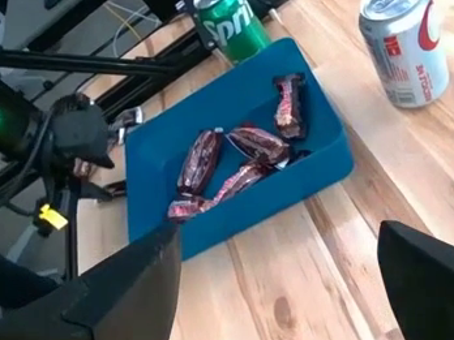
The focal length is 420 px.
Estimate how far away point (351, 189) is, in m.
0.433
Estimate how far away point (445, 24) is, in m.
0.487
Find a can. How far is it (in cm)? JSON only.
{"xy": [398, 21], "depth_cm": 36.0}
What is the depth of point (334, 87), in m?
0.520
